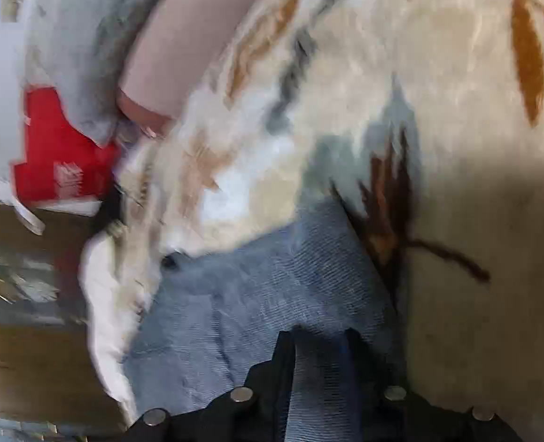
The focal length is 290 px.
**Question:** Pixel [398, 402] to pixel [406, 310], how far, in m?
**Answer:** ~0.041 m

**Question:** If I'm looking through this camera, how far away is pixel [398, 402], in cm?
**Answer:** ~6.2 cm

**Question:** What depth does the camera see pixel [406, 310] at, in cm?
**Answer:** ~9.6 cm

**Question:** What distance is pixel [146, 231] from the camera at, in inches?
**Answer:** ~21.0 in

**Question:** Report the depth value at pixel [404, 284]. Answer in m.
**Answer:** ~0.099 m

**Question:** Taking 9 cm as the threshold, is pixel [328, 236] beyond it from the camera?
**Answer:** Yes

